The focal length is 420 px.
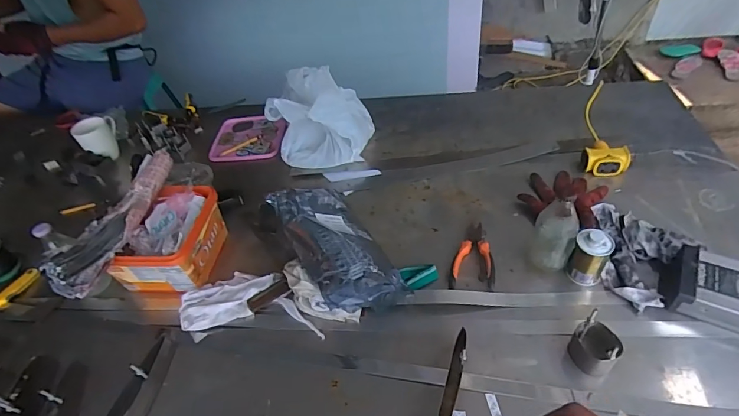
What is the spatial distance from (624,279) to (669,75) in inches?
86.27

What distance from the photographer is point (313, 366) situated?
26.21 inches

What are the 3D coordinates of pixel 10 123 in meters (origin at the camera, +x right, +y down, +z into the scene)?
(-1.153, -0.270, 1.336)

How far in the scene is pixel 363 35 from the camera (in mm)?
1988

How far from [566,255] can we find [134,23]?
143.9 cm

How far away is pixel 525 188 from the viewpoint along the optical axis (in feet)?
2.943

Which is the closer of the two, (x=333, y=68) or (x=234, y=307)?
(x=234, y=307)

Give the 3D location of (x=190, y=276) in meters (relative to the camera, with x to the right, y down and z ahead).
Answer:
(-0.320, 0.123, 0.747)

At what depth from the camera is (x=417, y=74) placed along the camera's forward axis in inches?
79.79

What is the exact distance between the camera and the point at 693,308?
651 millimetres

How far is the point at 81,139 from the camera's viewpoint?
41.08 inches

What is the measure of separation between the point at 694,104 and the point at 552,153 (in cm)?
176.4

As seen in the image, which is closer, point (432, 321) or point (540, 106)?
point (432, 321)

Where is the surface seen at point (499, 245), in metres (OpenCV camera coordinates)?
(0.250, 0.072, 0.803)

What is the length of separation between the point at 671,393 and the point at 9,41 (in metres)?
1.835

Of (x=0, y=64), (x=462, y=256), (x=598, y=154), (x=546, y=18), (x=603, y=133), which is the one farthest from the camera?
(x=546, y=18)

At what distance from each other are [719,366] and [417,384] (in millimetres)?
449

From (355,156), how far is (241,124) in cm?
38.8

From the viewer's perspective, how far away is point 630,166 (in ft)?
2.922

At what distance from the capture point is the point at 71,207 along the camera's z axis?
1.008 m

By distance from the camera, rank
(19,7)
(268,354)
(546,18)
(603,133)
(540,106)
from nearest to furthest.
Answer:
(268,354) < (603,133) < (540,106) < (19,7) < (546,18)

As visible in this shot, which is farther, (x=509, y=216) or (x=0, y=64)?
(x=0, y=64)

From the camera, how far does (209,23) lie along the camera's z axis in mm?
1713
